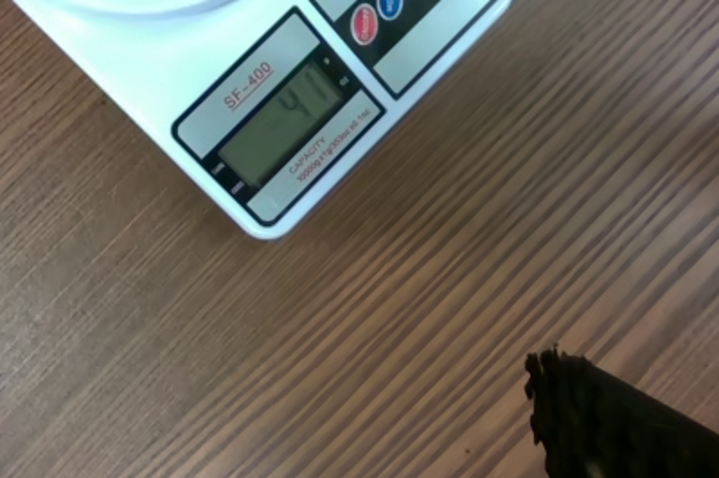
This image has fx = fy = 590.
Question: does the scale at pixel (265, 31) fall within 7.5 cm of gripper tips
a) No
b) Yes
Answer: a

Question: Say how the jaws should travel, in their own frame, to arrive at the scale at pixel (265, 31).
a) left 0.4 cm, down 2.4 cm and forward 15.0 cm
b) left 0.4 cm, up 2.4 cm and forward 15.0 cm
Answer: b

